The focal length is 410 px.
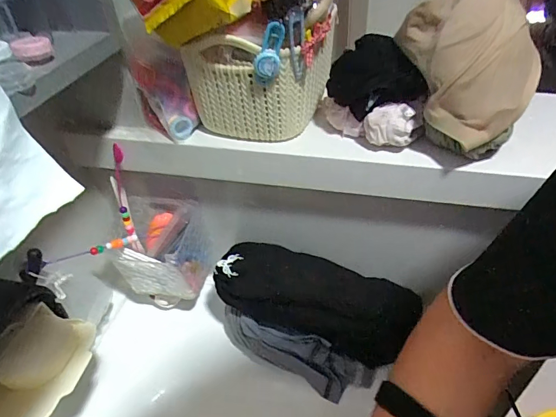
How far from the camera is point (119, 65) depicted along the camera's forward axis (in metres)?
0.42

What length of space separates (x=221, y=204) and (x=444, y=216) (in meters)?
0.27

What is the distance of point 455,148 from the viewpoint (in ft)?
1.29

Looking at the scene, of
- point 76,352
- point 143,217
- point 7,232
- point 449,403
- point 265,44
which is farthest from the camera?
point 143,217

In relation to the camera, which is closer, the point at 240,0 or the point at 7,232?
the point at 7,232

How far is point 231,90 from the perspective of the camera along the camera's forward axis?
1.312 feet

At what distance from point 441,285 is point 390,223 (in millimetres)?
119

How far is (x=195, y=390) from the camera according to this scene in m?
0.50

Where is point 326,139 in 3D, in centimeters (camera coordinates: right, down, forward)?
(5.3, -7.5, 44.0)

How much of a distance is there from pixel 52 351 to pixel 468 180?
430mm

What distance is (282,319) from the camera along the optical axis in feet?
1.60

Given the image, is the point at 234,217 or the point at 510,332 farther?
the point at 234,217

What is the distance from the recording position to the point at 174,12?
0.34 metres

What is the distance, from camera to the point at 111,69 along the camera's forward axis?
424mm

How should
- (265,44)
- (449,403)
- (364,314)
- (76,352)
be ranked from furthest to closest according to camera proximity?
(364,314) > (76,352) > (265,44) > (449,403)

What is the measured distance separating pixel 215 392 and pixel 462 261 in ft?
1.11

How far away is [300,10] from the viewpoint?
13.49 inches

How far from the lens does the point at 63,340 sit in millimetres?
412

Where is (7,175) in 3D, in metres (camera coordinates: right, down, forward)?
(-0.116, -0.014, 0.184)

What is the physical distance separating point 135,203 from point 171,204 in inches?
2.01

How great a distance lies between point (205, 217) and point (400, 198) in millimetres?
249

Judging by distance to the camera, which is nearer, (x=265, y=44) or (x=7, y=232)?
(x=7, y=232)

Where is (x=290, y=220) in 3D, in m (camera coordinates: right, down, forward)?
(0.017, 0.015, 0.505)
